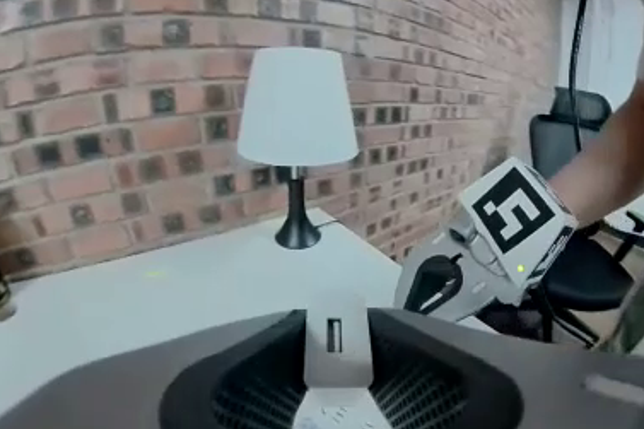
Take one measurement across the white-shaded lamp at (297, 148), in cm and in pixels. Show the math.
Physical span ≈ 19.2 cm
Opposite edges: (238, 148), (357, 148)
Span in pixels = 357 - 238 = 119 px
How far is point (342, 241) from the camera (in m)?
0.53
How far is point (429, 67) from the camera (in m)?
0.74
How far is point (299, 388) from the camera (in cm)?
9.5
